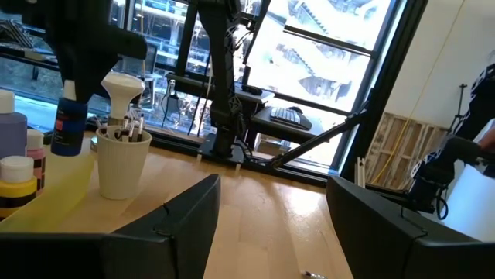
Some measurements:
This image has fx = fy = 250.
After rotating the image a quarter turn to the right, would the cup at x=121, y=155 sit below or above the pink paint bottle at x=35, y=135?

below

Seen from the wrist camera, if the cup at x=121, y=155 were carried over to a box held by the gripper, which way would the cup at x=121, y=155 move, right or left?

right

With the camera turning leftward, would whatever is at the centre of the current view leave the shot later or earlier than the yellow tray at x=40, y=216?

earlier

